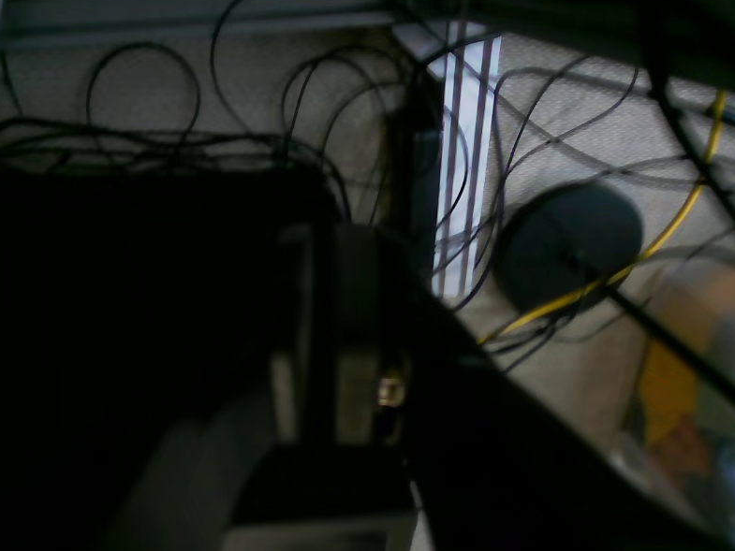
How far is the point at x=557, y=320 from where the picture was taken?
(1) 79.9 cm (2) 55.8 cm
1
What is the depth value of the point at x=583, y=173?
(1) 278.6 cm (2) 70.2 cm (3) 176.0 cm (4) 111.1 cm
2
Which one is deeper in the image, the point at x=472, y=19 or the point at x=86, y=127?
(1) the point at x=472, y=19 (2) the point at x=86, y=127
2
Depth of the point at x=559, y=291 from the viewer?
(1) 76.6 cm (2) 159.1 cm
1
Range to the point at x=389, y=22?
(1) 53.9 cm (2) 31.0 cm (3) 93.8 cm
1
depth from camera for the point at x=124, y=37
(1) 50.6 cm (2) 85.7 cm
1
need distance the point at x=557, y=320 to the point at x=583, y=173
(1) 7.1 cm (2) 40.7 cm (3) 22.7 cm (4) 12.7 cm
3
